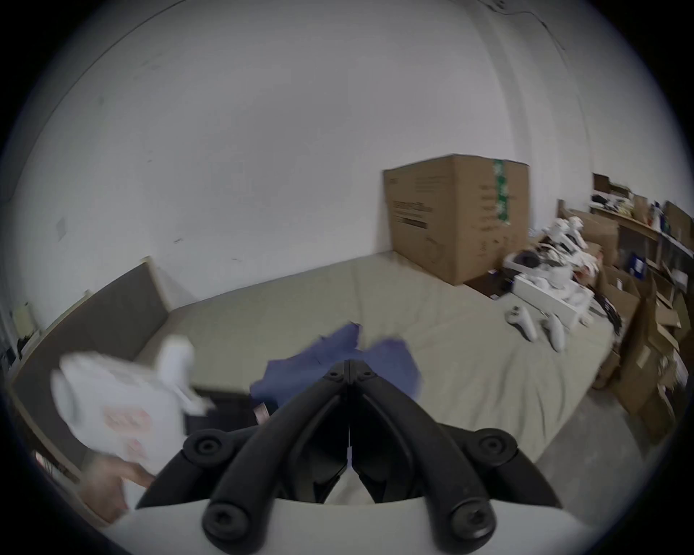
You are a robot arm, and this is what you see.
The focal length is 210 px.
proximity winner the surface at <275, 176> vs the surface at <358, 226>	The surface at <275, 176>
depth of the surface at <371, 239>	1232 millimeters
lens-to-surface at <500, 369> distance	366 millimeters
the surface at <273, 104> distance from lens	803 millimeters
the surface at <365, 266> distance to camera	1087 millimeters
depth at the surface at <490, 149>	1184 millimeters
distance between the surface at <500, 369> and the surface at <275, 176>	1219 millimeters
